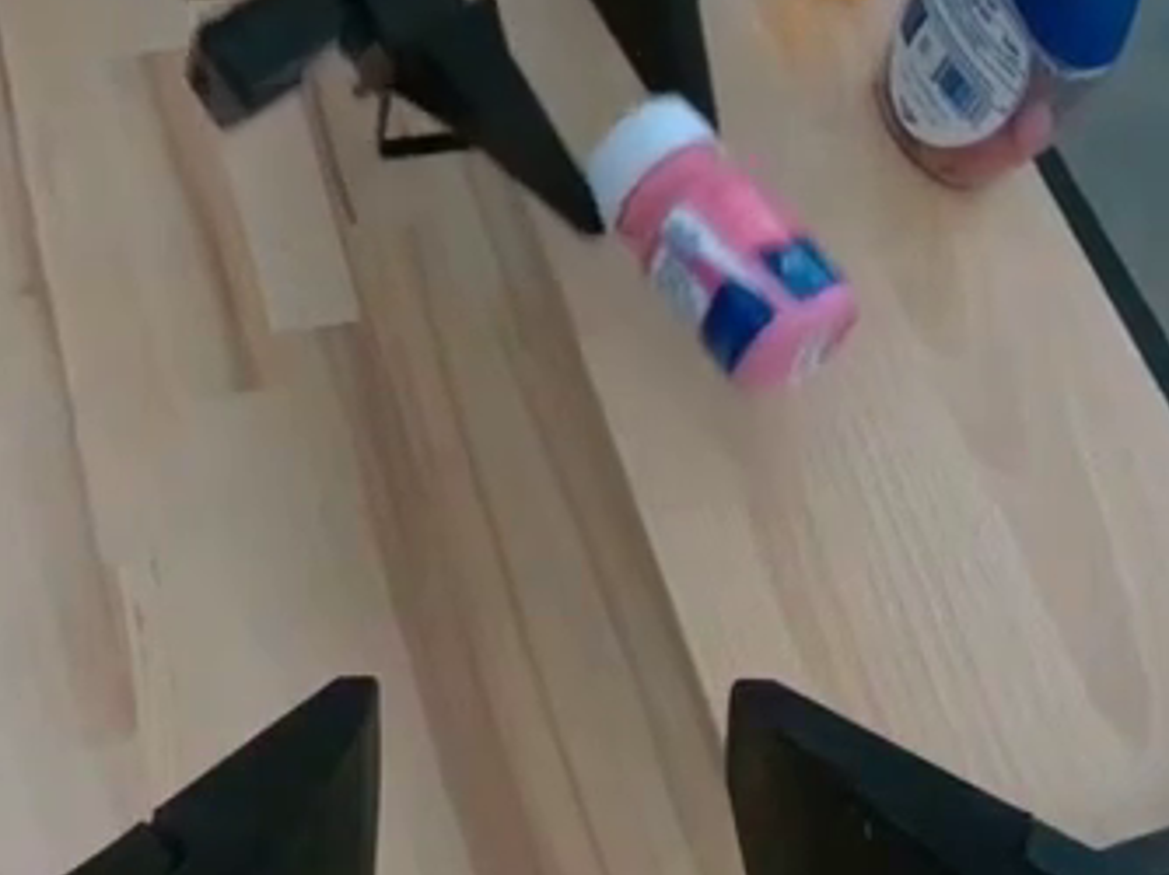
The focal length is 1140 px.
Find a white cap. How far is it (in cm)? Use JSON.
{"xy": [659, 127], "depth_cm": 30.3}
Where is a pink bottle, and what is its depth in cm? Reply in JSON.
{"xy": [743, 274], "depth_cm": 28.6}
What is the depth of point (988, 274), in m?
0.398
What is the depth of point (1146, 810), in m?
0.328
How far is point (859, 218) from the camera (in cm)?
40.0
